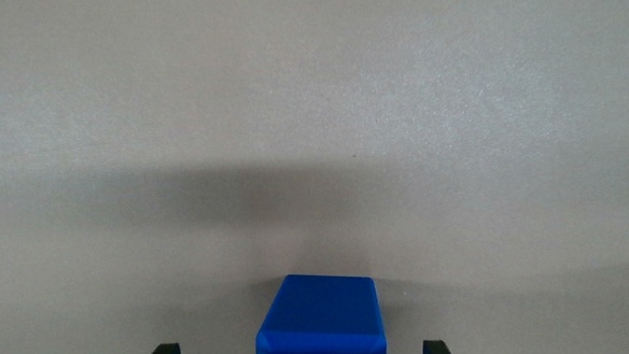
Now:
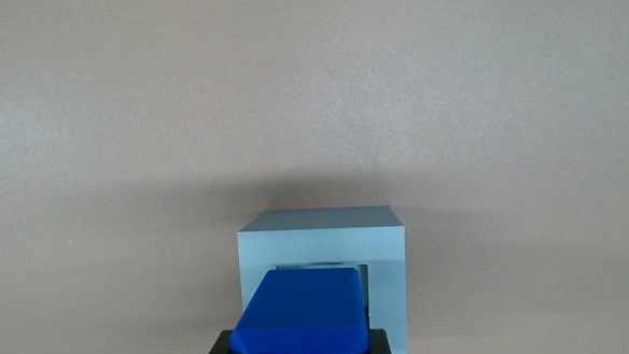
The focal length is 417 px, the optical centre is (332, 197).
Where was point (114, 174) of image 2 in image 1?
[490, 203]
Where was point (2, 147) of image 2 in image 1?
[323, 160]
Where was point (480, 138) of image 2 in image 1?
out of view
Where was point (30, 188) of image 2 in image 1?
[359, 221]
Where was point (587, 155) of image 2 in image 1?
out of view
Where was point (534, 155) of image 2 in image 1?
out of view
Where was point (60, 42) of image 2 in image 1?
[429, 4]
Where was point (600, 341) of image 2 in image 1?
out of view
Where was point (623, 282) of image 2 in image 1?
out of view
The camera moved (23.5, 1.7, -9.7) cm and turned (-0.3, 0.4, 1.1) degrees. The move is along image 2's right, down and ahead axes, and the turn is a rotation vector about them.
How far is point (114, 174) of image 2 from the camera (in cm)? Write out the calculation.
Match in image 1: (490, 203)
Lens distortion: small
Corrected for the turn = (490, 203) rotated by (0.3, -0.4, -1.1) degrees = (487, 198)
Parallax in x = 487 - 114 = 373 px
Pixels from centre = 487 - 332 = 155 px
Depth = (focal length * move right - pixels from centre * move ahead) / parallax = (417 * 23.5 - 155 * (-9.7)) / 373 = (9799.5 - (-1503.5)) / 373 = 11303 / 373 = 30.3 cm
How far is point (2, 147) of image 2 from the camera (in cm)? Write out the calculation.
Match in image 1: (323, 160)
Lens distortion: small
Corrected for the turn = (323, 160) rotated by (0.3, -0.4, -1.1) degrees = (319, 158)
Parallax in x = 319 - 2 = 317 px
Pixels from centre = 319 - 332 = -13 px
Depth = (focal length * move right - pixels from centre * move ahead) / parallax = (417 * 23.5 - (-13) * (-9.7)) / 317 = (9799.5 - 126.1) / 317 = 9673.4 / 317 = 30.5 cm
